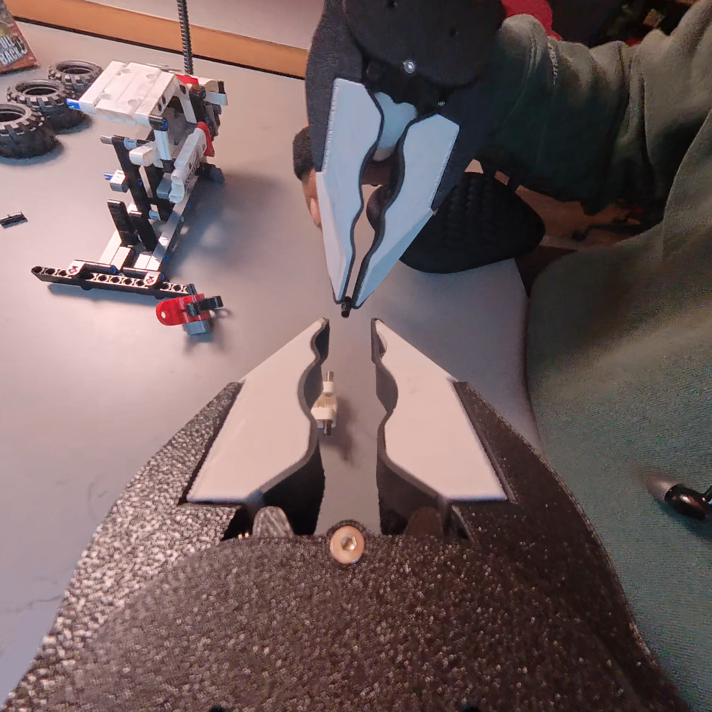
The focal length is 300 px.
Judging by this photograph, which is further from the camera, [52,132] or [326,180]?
[52,132]

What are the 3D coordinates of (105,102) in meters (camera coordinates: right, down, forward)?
(-0.158, -0.159, 0.188)

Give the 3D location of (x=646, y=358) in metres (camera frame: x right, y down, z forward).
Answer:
(0.150, 0.001, 0.155)

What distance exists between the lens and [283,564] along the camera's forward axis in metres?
0.049

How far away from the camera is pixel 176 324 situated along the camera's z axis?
0.634 feet

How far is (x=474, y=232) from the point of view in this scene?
0.280m

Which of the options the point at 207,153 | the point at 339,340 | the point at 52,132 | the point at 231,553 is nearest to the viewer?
the point at 231,553

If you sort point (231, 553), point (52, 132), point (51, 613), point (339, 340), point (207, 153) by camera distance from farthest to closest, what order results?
point (52, 132)
point (207, 153)
point (339, 340)
point (51, 613)
point (231, 553)

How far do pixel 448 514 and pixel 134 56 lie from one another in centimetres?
65.2

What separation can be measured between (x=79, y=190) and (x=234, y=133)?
176 millimetres

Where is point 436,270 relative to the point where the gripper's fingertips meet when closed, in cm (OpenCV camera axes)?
(7.2, -6.3, 11.7)

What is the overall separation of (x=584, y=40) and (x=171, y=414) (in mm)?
1085

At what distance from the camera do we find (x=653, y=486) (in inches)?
5.48

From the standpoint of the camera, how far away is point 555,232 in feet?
4.584

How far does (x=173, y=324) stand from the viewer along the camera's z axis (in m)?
0.191

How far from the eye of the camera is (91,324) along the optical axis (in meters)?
0.197

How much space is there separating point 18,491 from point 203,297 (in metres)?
0.134

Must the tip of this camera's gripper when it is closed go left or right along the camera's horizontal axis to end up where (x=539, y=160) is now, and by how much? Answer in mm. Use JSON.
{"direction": "right", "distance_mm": 169}

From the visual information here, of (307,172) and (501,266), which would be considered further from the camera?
(501,266)

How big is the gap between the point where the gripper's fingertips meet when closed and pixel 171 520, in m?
0.111

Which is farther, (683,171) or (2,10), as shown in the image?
(2,10)

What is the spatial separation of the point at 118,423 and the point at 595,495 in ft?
0.865

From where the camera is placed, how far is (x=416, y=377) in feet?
0.325

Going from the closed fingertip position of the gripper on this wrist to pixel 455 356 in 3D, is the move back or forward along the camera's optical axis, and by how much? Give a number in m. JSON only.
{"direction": "forward", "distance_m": 0.075}

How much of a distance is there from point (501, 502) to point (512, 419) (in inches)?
6.40

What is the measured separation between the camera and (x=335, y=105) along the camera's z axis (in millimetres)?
141

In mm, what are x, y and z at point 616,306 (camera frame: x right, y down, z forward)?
(172, -33, 197)
